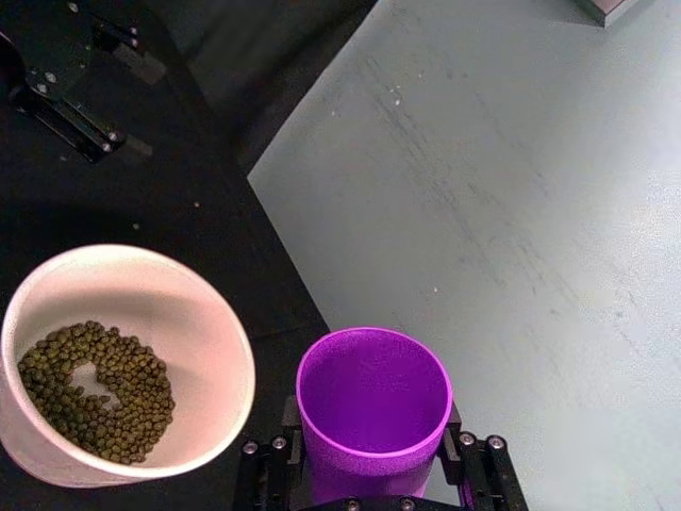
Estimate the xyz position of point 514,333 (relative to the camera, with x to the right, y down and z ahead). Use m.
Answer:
(0.282, 0.125, 0.673)

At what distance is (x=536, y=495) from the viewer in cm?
65.3

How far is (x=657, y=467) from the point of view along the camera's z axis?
1.882ft

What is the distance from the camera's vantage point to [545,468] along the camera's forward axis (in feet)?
2.121

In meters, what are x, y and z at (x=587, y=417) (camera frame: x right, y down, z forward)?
(0.369, 0.241, 0.617)

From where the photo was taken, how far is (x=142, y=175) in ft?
1.412

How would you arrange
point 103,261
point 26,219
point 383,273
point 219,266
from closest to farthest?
point 103,261
point 26,219
point 219,266
point 383,273

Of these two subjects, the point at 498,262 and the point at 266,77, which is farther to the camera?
the point at 266,77

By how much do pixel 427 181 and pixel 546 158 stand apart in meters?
0.196

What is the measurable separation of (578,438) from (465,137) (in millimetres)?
507

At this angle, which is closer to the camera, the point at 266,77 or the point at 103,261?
the point at 103,261

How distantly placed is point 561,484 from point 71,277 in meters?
0.718

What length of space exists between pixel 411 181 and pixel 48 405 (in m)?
0.655

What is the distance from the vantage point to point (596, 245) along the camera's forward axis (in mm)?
615

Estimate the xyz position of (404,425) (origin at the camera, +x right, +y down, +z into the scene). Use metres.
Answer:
(0.025, 0.066, 0.162)

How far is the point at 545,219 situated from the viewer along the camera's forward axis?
0.652 meters

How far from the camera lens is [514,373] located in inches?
26.47

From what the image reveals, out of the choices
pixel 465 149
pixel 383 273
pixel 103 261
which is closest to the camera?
pixel 103 261

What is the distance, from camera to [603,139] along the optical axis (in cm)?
61.2

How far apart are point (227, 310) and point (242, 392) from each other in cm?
5.7

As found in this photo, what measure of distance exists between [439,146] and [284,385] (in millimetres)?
525

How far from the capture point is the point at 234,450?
0.326 meters

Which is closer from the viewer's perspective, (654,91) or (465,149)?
(654,91)
